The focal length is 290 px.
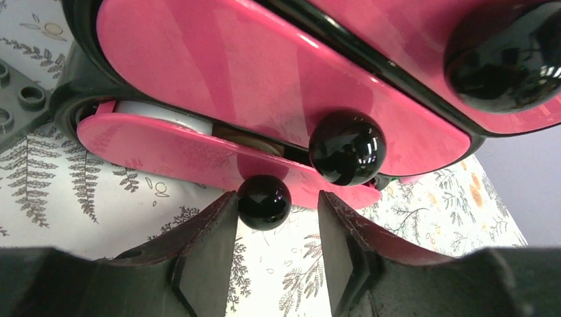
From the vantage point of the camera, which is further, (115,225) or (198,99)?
(115,225)

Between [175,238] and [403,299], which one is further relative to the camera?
[175,238]

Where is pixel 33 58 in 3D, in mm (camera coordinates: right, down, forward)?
(-125, -51, 148)

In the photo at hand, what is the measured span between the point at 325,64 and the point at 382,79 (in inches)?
0.92

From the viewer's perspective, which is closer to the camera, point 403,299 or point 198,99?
point 403,299

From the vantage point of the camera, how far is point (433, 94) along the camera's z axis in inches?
4.31

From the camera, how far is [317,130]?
0.12 metres

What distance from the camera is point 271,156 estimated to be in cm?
14.3

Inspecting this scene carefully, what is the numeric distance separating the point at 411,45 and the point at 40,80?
6.68 inches

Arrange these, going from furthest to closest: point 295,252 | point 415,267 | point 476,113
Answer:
point 295,252 > point 476,113 > point 415,267

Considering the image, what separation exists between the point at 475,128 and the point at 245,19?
0.12m

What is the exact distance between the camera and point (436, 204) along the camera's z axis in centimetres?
36.2

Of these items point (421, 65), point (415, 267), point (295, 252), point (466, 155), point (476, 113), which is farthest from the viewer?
point (295, 252)

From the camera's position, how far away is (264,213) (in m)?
0.15

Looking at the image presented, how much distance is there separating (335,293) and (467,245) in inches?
13.85

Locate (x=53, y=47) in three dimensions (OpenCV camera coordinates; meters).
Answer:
(-0.121, -0.059, 0.157)

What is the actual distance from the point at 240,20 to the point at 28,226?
0.12 m

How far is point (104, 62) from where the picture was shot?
91 millimetres

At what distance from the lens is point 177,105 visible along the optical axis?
0.11m

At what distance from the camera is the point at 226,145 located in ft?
0.43

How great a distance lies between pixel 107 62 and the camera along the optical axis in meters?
0.09

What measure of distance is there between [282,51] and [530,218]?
0.72 metres

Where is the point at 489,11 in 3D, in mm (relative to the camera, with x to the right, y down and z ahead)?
(52, -37, 72)
